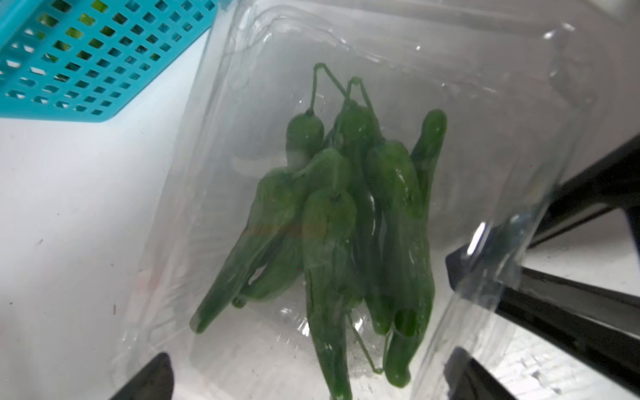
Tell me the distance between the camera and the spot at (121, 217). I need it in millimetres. Approximately 220 mm.
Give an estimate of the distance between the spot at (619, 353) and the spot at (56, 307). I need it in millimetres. Approximately 338 mm.
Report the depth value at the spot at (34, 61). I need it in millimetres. Approximately 151 mm.
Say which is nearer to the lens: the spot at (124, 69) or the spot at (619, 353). The spot at (619, 353).
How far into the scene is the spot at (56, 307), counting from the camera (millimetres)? Approximately 229 mm.
